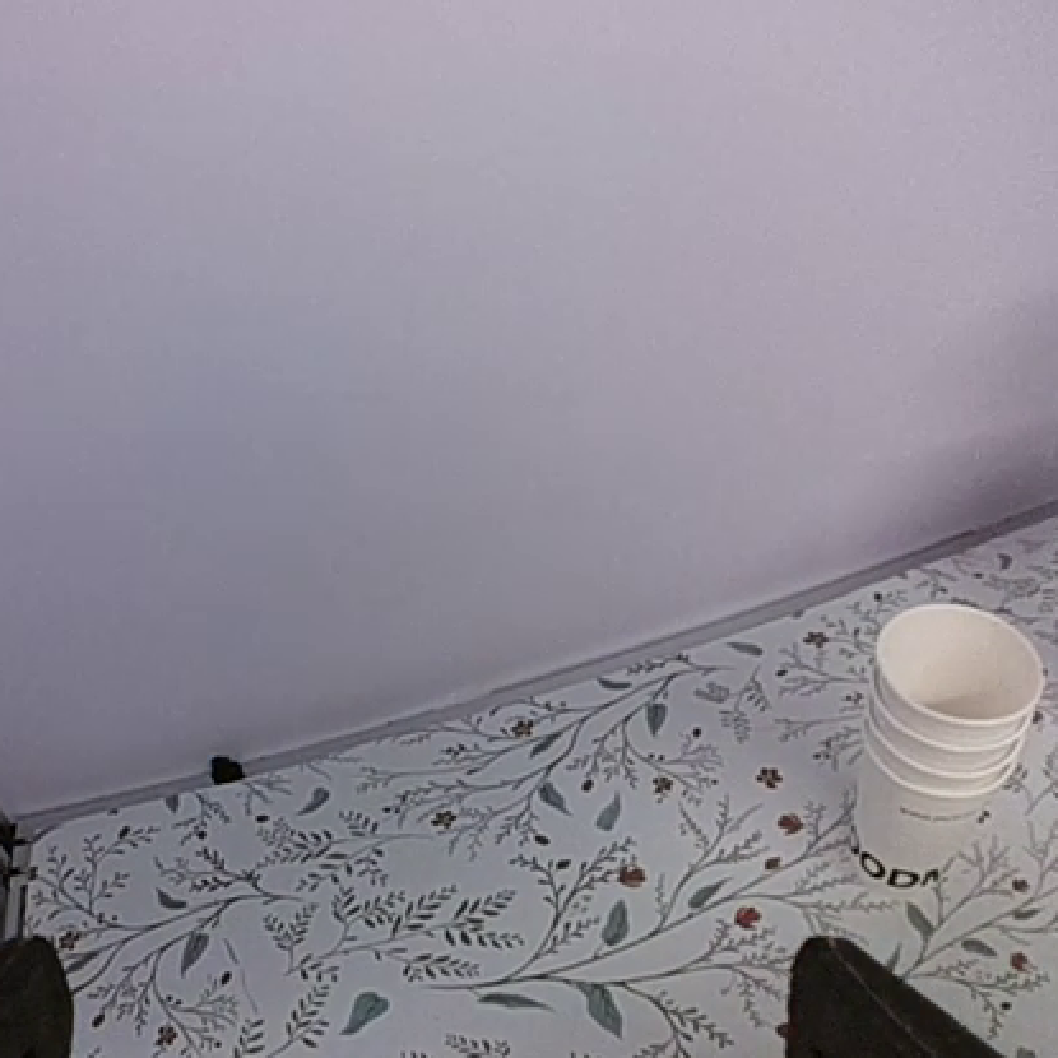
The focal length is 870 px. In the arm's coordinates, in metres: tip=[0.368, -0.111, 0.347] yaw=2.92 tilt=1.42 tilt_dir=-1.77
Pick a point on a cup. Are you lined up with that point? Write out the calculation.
Cup: pixel (954, 674)
Spot straight below the gripper: below the image
Error right in the image ≈ 0.250 m
Error up in the image ≈ 0.247 m
Image right, in the arm's axes = (cos(yaw), sin(yaw)) = (cos(2.92), sin(2.92)) = (-0.976, 0.220)
Image up, in the arm's axes = (-sin(yaw), cos(yaw)) = (-0.220, -0.976)
Move = error right * image right + error up * image up = 0.250 * (-0.976, 0.220) + 0.247 * (-0.220, -0.976) = (-0.298, -0.186) m
New position = tip + move = (0.368, -0.111) + (-0.298, -0.186) = (0.070, -0.297) m
Distance to move = sqrt((-0.298)^2 + (-0.186)^2) = 0.351 m
Lined up (within 0.02 m)? 0.351 >= 0.02, so no
